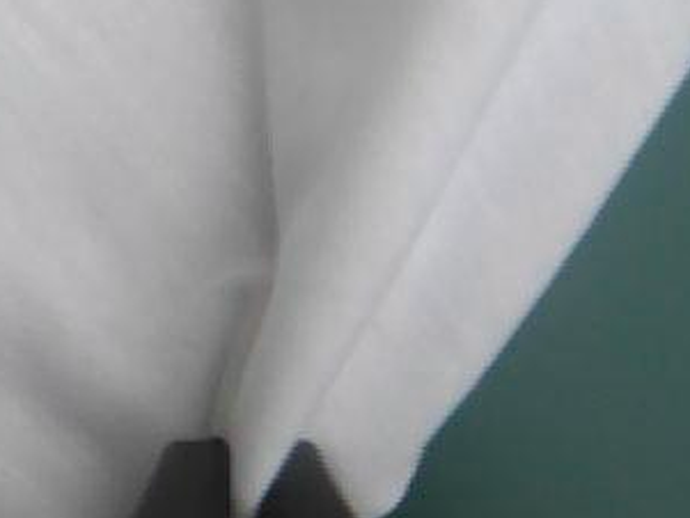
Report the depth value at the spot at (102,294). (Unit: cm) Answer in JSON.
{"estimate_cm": 12.9}

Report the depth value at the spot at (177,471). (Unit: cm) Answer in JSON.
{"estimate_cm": 10.9}

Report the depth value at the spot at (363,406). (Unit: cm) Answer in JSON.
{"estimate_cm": 12.6}

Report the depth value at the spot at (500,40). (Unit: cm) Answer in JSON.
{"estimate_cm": 12.8}

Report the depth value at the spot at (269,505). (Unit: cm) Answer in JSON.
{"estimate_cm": 10.6}

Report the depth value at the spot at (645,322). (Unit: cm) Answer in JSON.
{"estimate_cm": 13.4}

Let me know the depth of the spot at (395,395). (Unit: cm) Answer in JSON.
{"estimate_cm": 12.8}

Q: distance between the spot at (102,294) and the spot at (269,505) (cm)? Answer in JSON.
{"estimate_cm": 3.7}

